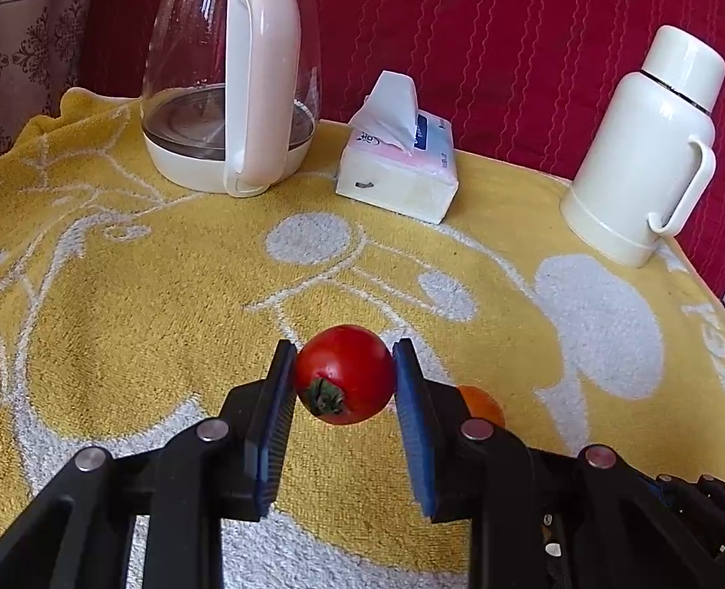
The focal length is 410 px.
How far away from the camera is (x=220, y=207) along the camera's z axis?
284 mm

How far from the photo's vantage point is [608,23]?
1.966 ft

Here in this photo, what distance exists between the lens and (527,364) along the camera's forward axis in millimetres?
242

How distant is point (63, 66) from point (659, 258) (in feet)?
3.351

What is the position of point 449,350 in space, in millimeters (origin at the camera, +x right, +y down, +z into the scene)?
(50, 33, 234)

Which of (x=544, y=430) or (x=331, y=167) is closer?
(x=544, y=430)

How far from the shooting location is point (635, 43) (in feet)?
2.018

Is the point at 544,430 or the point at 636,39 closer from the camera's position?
the point at 544,430

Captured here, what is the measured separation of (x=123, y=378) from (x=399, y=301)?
0.161m

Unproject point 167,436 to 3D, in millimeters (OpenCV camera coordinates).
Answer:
(-85, 65, 161)

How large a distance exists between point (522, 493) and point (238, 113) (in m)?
0.239

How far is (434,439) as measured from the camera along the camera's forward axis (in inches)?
3.30

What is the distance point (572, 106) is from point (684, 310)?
0.530 metres

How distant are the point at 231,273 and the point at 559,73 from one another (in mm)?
748

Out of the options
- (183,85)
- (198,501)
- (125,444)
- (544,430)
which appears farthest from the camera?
(183,85)

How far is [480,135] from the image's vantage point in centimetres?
71.2

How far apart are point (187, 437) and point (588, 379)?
0.252 m

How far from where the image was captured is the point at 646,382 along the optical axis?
252 mm

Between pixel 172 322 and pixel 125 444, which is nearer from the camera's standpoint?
pixel 125 444

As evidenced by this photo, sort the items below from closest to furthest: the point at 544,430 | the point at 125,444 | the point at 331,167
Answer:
the point at 125,444 → the point at 544,430 → the point at 331,167

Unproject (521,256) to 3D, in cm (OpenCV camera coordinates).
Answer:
(13.3, -2.9, 32.7)

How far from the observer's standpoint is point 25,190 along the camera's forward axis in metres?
0.232

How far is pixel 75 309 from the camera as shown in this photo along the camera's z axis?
182 mm
